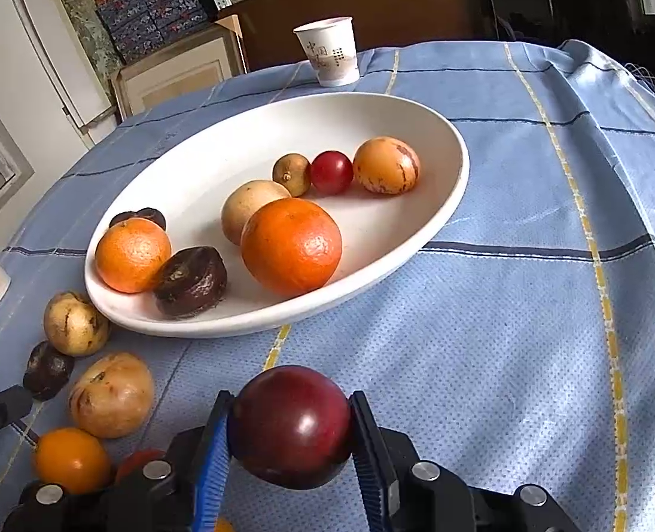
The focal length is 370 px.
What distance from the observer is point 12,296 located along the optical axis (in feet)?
0.971

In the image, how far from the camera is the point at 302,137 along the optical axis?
1.006ft

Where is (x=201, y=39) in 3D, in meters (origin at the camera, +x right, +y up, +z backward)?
(-0.444, 0.872, -1.140)

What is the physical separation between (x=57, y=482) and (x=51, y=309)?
0.362ft

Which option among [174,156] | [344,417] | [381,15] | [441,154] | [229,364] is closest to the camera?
[344,417]

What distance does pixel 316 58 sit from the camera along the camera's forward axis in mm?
402

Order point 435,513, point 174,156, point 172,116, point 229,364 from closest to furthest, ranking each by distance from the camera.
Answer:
point 435,513, point 229,364, point 174,156, point 172,116

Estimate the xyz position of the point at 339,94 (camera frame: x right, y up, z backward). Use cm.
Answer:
(1.3, 15.0, -29.7)

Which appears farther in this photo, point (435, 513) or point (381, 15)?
point (381, 15)

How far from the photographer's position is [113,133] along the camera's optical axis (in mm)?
595

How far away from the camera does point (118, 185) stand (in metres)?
0.392

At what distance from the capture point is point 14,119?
0.944 m

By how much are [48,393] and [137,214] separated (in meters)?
0.138

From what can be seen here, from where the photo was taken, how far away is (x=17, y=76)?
90.4 cm

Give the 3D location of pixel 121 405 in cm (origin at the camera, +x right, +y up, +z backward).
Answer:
(-9.1, -6.0, -13.6)

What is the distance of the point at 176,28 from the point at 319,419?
164.6 centimetres

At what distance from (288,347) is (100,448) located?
10.4 centimetres

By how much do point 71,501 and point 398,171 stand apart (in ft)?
0.681

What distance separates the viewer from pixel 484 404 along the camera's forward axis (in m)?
0.128

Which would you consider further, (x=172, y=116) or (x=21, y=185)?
(x=21, y=185)

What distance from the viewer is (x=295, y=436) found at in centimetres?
9.1

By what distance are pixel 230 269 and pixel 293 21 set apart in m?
1.218

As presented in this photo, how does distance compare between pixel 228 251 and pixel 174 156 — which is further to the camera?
pixel 174 156
